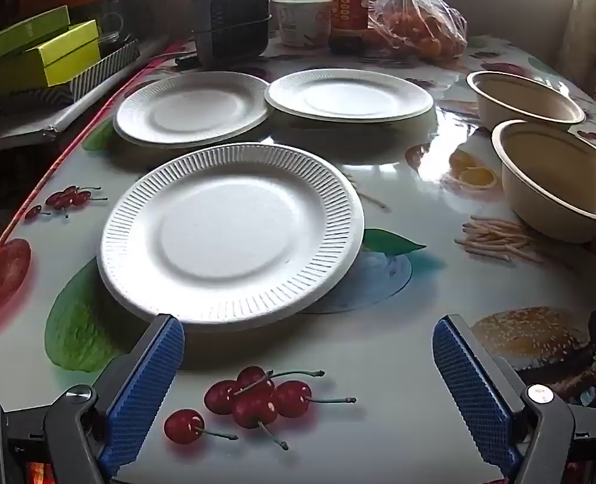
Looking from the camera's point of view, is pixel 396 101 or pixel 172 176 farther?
pixel 396 101

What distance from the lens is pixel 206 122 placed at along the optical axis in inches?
13.67

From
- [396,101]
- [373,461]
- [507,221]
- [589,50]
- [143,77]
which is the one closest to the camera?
[373,461]

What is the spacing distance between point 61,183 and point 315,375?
284 millimetres

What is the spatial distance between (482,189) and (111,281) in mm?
272

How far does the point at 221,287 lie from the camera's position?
20.4cm

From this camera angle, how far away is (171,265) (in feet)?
0.711

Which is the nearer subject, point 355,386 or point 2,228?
point 355,386

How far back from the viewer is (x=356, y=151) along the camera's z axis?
30.1 centimetres

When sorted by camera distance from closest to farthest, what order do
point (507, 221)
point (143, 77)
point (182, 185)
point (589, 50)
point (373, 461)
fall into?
point (373, 461)
point (507, 221)
point (182, 185)
point (143, 77)
point (589, 50)

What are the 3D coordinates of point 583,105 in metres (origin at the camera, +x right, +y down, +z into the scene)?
(0.427, -0.197, 0.391)

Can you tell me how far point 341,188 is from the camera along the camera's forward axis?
248 millimetres

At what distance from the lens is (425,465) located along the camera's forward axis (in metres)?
0.130

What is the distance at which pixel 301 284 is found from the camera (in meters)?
0.193

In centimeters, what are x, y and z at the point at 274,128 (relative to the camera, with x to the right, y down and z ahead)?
(-2.3, -10.8, 33.4)

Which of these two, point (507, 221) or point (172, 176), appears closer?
point (507, 221)

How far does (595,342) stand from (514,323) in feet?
0.186

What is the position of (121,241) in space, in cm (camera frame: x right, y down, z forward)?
(-11.6, 0.1, 22.1)

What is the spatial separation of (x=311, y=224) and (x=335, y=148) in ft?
0.323

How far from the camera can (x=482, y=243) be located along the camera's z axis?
0.728 ft

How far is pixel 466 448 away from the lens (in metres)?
0.133

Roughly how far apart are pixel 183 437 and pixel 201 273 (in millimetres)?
98

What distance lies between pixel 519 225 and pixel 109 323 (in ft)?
0.921
